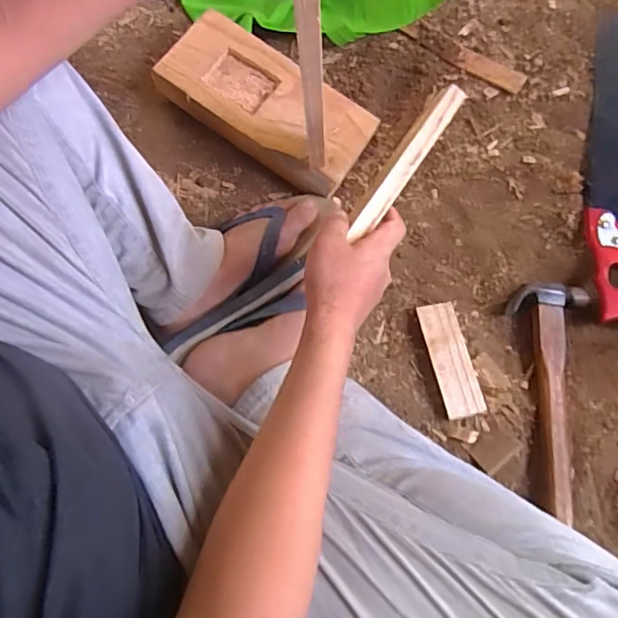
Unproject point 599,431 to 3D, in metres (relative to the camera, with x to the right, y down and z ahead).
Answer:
(0.311, 0.123, 0.621)

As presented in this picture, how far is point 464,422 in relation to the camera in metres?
0.622

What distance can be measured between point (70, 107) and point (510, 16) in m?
0.621

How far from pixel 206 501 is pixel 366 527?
0.115 metres

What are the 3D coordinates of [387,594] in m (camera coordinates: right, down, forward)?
(0.051, 0.183, 0.400)

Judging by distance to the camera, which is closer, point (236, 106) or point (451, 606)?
point (451, 606)

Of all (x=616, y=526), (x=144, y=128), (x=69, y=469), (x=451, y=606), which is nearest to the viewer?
(x=69, y=469)

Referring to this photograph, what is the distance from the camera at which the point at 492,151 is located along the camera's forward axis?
0.679 meters

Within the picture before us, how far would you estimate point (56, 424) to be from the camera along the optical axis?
32.3cm

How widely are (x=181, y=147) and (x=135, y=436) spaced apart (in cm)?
41.7

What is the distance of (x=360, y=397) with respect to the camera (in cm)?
55.2

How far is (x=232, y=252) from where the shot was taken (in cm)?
56.8

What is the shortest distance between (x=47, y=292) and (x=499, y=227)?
508mm

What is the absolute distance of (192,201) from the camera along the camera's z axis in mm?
667

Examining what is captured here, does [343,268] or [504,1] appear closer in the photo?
[343,268]

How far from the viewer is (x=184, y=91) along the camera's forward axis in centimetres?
62.0

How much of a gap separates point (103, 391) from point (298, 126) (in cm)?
38.9

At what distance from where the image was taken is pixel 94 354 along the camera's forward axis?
0.399 m

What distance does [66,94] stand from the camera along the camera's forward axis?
43.8 centimetres

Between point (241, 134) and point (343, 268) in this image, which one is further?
point (241, 134)

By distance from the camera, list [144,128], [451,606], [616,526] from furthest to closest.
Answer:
[144,128] → [616,526] → [451,606]

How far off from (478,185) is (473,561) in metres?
0.431

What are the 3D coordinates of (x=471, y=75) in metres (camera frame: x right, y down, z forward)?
(0.222, -0.325, 0.704)
